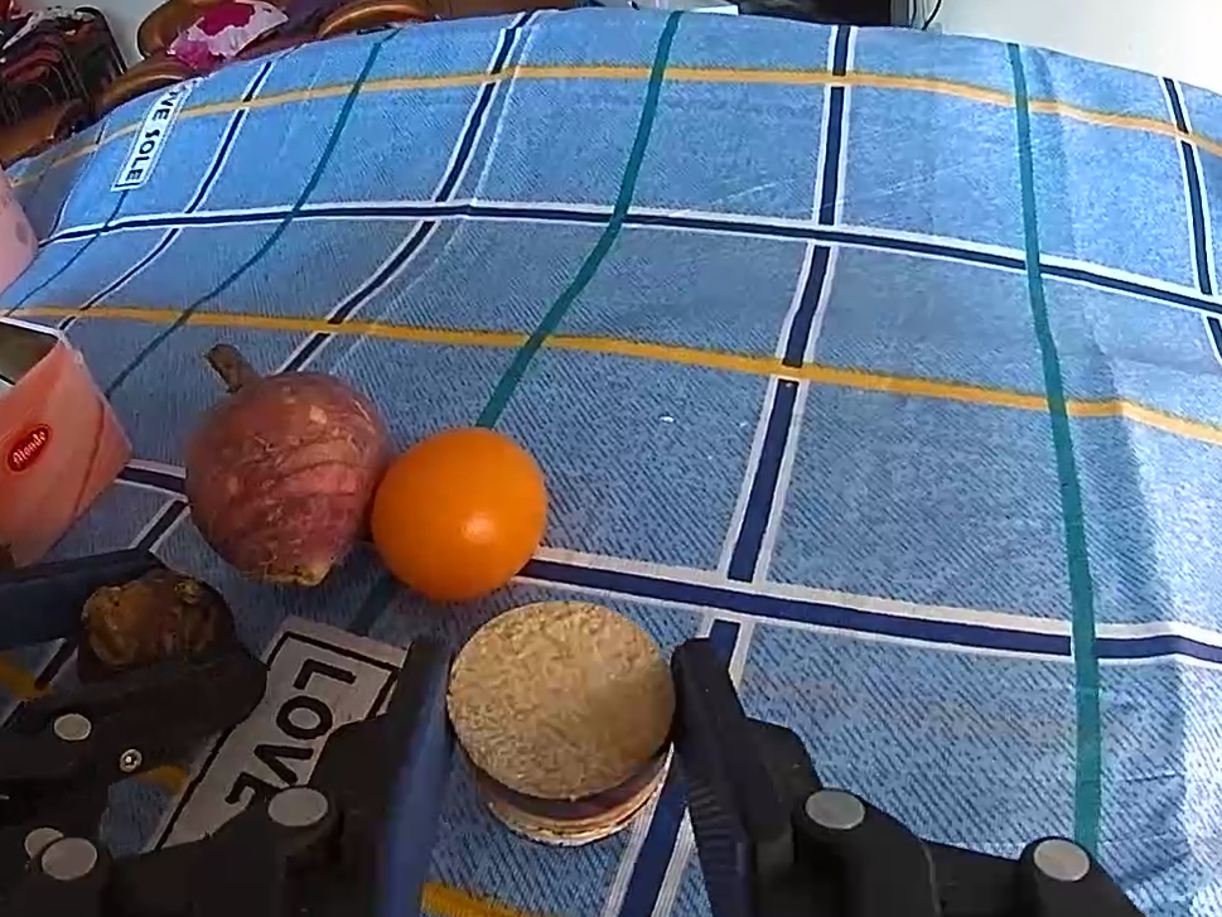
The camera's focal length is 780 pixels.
Operator: Determine the physical width of the orange seen at <460, 510>. Answer in centimetres. Roughly is fine.
Robot: Best guess: 4 cm.
Operator: nearer the camera? the orange seen at <460, 510> or the round tan-topped puck
Robot: That would be the round tan-topped puck.
Operator: what is distance of the blue plaid cloth to the camera
Answer in centimetres. Roughly is fine.
Robot: Roughly 20 cm.
